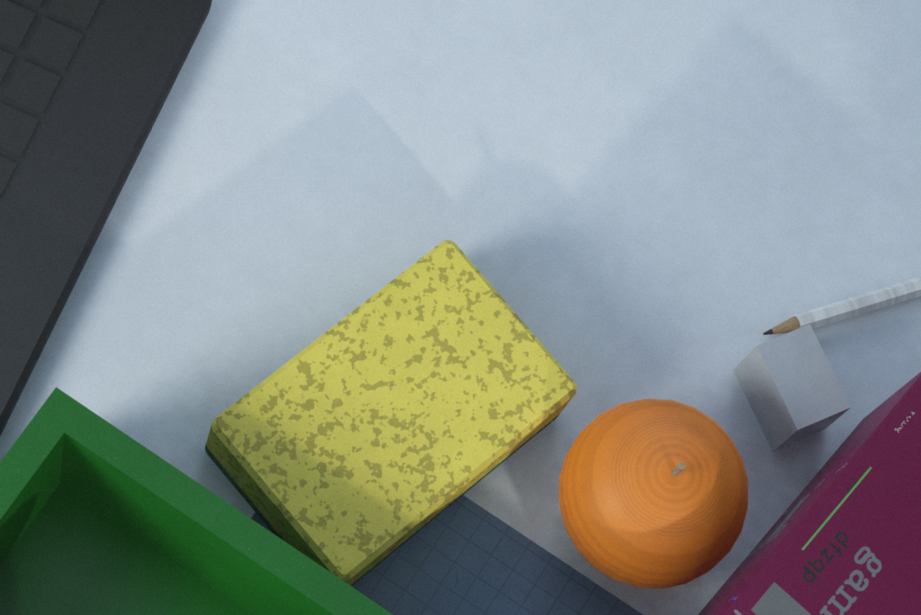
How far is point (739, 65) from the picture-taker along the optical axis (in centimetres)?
101.5

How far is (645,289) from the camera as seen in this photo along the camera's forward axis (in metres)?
0.980

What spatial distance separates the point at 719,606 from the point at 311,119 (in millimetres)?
244

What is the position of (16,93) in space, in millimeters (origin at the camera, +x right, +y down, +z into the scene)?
(-164, -79, 948)

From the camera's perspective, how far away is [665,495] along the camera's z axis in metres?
0.891

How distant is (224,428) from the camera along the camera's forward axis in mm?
900

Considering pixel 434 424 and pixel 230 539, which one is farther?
pixel 434 424

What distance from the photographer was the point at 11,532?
34.62 inches

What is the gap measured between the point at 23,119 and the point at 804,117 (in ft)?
0.996

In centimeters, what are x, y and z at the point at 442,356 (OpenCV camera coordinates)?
(-0.6, 1.8, 92.1)

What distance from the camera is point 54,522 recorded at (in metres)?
0.913

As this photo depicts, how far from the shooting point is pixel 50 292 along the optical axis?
92.8cm

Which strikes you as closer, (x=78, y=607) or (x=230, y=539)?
(x=230, y=539)

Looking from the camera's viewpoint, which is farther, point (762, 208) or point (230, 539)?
point (762, 208)

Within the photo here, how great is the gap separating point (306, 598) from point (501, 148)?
0.721 feet

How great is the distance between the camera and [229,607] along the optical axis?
91.4 centimetres

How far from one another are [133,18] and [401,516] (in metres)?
0.218
